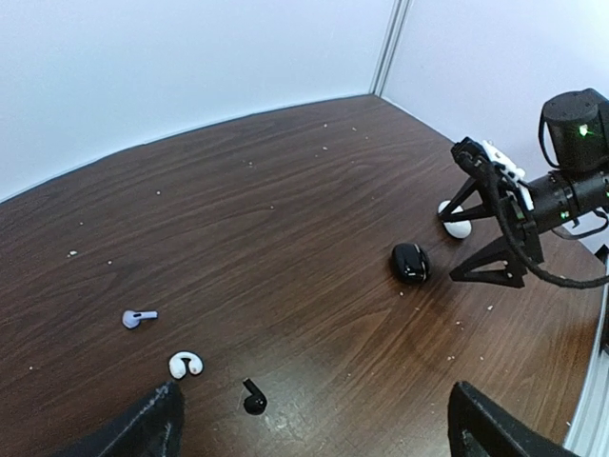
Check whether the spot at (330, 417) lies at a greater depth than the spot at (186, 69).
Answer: No.
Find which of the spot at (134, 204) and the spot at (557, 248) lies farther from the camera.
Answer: The spot at (557, 248).
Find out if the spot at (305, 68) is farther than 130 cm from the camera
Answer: No.
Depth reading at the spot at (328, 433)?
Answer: 23.3 cm.
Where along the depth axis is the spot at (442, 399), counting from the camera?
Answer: 26.6 cm.
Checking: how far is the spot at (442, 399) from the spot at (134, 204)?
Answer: 42.1 cm.
